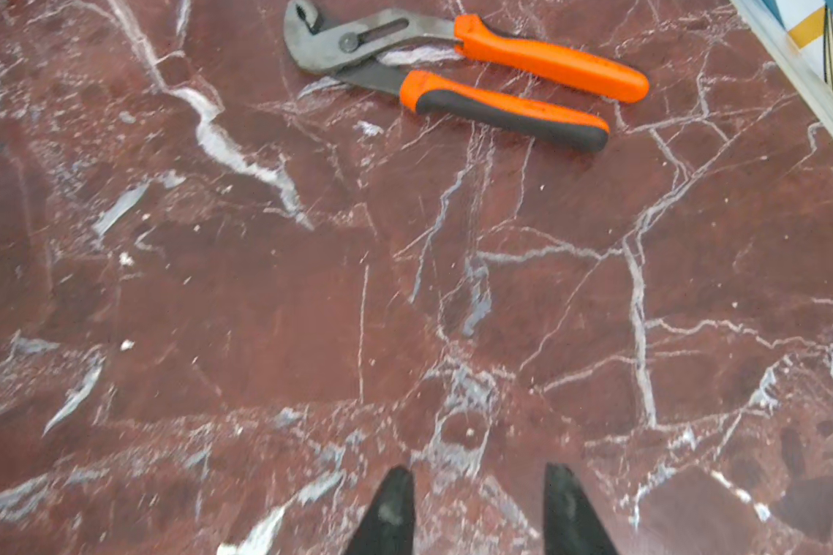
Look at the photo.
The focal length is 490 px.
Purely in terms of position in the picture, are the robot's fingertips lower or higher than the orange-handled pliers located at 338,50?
lower

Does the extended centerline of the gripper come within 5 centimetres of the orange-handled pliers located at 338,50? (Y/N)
N

